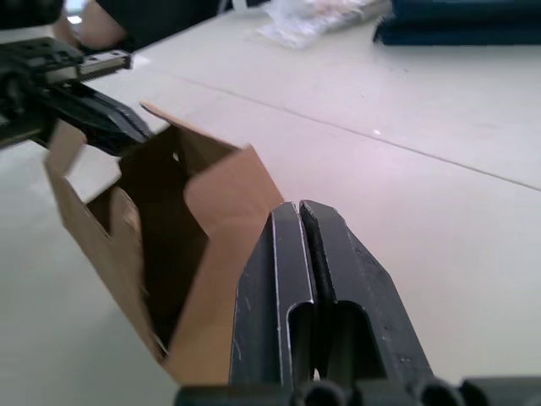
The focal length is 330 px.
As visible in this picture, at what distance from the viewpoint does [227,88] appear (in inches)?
16.37

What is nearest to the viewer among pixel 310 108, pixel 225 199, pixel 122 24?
pixel 225 199

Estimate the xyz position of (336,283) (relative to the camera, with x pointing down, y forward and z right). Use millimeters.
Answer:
(16, 62, 12)

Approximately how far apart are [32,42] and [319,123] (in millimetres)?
220

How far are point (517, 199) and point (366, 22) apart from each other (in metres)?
0.40

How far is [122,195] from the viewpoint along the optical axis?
0.11 meters

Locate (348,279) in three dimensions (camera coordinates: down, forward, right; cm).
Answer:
(1.5, 6.3, 1.5)

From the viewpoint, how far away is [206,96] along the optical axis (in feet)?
1.35

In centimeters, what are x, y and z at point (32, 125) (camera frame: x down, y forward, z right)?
(-4.4, 19.4, -14.0)

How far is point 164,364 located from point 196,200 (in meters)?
0.06

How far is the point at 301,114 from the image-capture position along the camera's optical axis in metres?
0.33

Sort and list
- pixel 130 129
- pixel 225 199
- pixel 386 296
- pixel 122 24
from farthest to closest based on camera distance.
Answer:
1. pixel 122 24
2. pixel 130 129
3. pixel 225 199
4. pixel 386 296

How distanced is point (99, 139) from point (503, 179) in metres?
0.25

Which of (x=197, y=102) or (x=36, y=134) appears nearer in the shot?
(x=36, y=134)

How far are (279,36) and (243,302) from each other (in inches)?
20.49

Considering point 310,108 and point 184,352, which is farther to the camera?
point 310,108

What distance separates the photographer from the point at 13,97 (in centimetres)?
18.8

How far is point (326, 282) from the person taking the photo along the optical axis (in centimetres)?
6.3

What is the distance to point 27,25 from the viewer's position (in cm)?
18.1

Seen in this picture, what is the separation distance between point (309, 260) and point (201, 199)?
0.184ft

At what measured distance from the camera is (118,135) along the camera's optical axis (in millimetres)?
184

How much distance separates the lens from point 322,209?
0.292 feet

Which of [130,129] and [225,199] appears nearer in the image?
[225,199]
